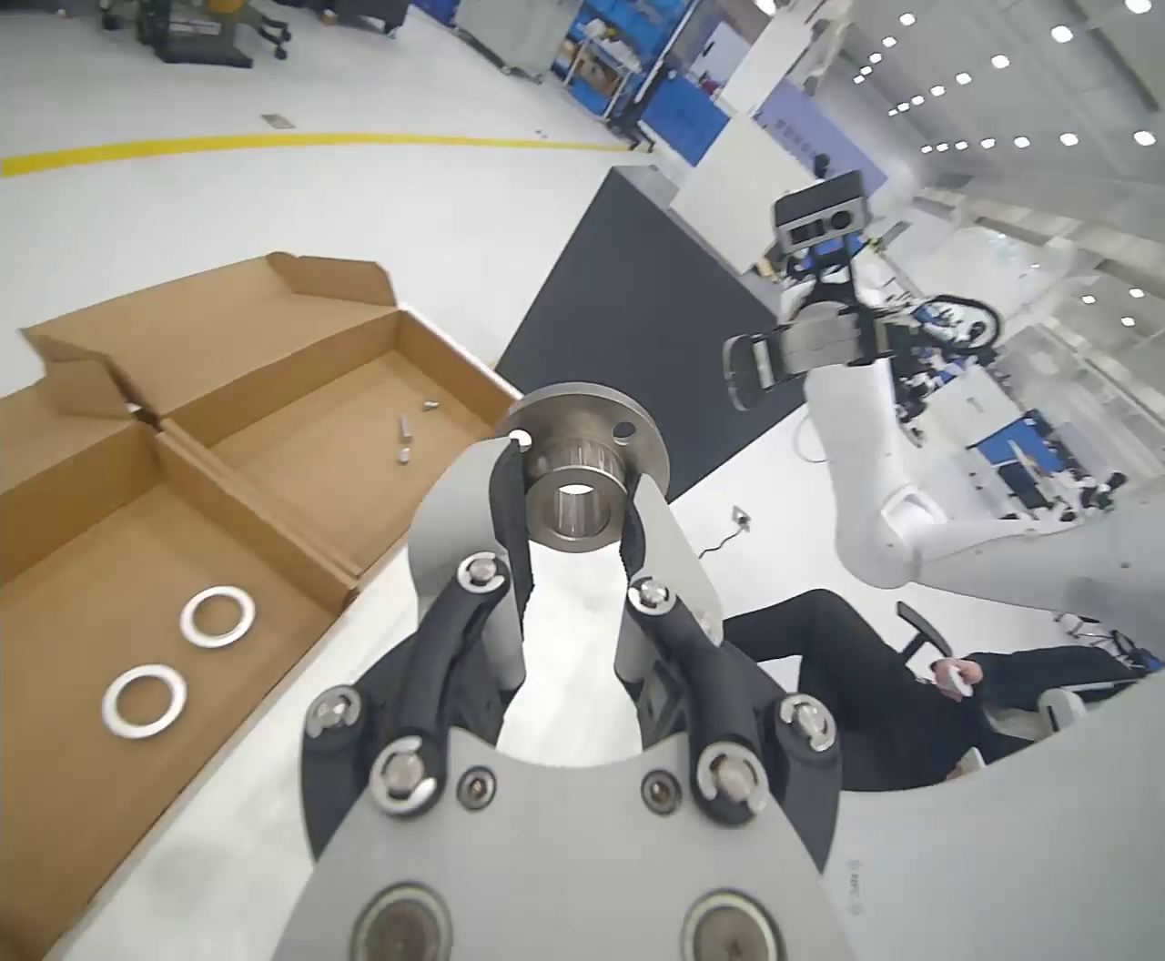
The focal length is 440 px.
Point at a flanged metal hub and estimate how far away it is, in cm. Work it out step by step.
Pixel: (584, 459)
Endpoints: (562, 383), (614, 542)
Size in pixels = √((614 - 562)² + (542 - 383)²) = 167 px
Physical size ≈ 5.1 cm
Depth = focal length × physical size / size in pixels = 440 × 5.1 / 167 = 13.4 cm
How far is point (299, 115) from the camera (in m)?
2.17
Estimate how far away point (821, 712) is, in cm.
7.4
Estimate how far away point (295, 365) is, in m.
0.46
